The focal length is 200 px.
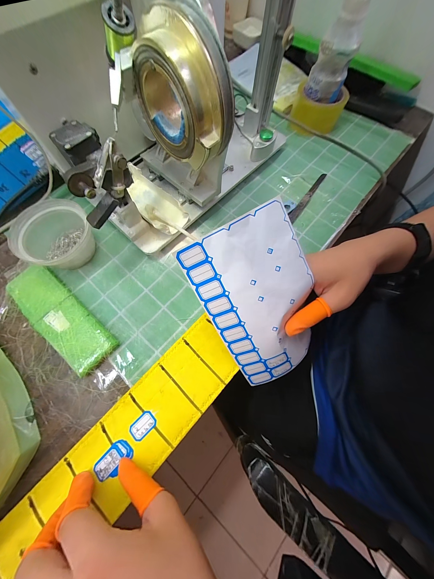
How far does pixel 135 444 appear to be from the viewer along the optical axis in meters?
0.215

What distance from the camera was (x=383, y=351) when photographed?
0.930 feet

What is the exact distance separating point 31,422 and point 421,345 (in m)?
0.489

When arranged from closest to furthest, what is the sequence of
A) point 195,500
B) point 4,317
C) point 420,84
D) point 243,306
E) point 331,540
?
point 243,306 < point 331,540 < point 4,317 < point 420,84 < point 195,500

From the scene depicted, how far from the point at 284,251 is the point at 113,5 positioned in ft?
0.840

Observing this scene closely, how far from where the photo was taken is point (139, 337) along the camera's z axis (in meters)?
0.265

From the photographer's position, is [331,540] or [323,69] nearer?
[331,540]

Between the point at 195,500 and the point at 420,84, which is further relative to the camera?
the point at 195,500

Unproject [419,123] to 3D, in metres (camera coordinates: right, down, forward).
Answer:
(0.432, -0.355, 0.436)

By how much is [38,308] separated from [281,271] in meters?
0.314

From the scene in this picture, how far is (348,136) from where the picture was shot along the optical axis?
414 millimetres

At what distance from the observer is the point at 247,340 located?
0.226 m

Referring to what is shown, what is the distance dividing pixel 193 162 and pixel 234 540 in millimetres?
1108

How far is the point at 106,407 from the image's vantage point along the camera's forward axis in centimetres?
23.7

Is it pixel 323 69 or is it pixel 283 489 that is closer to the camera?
pixel 283 489

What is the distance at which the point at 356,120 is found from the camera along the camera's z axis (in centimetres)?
42.8

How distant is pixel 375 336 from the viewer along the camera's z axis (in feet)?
0.961

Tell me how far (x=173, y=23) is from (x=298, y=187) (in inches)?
11.00

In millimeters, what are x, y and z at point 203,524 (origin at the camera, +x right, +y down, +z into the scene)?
(-47, 813, 694)

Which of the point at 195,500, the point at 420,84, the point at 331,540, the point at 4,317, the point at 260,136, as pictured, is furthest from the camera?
the point at 195,500

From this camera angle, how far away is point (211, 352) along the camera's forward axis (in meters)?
0.253

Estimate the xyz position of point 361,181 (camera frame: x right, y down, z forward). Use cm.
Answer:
(26.5, -19.9, 37.3)

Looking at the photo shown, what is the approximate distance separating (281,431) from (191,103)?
0.433m
